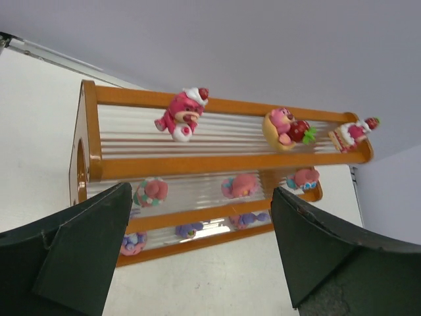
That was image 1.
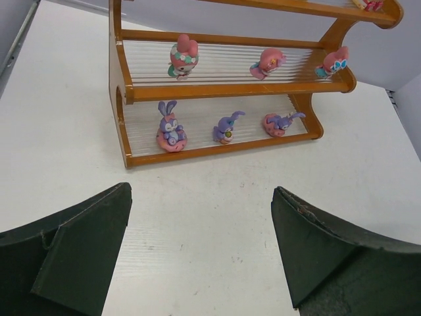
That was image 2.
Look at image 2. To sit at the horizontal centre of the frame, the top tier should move left.
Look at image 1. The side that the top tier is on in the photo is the left.
